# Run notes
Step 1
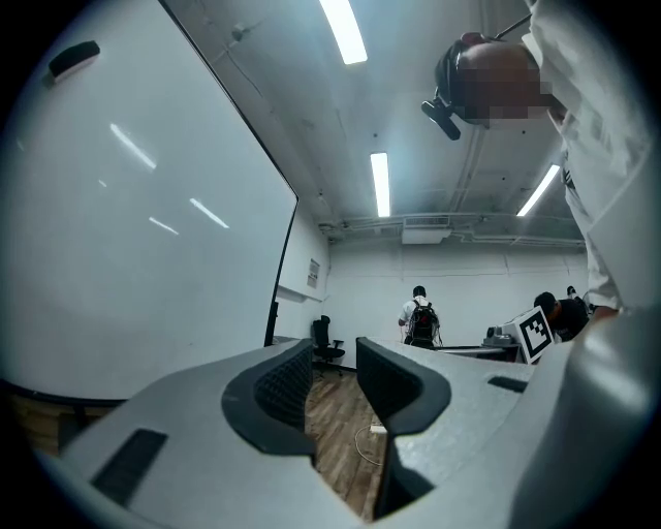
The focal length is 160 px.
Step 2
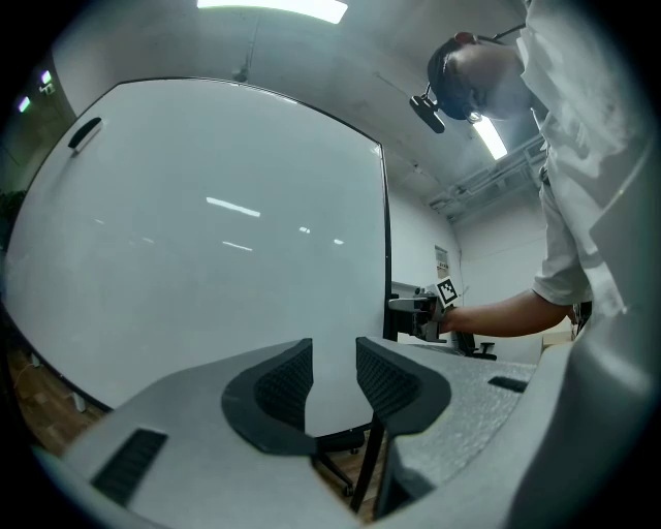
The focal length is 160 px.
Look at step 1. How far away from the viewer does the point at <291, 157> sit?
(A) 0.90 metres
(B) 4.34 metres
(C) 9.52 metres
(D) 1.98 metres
(D)
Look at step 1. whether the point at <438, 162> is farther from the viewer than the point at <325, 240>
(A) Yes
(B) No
(B)
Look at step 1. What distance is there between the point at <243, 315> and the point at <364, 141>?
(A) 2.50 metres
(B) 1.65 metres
(A)
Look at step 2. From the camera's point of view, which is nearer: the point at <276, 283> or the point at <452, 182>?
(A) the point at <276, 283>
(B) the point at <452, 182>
(A)
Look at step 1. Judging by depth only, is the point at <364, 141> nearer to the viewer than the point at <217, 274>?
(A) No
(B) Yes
(A)
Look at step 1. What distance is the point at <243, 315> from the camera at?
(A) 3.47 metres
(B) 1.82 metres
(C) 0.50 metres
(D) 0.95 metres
(C)
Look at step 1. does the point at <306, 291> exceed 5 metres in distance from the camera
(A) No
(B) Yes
(A)
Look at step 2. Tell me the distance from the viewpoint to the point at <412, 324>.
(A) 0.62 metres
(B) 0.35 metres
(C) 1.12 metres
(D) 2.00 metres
(B)
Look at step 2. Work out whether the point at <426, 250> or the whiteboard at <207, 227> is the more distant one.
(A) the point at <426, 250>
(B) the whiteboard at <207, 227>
(A)
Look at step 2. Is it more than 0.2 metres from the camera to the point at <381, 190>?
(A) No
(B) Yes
(B)
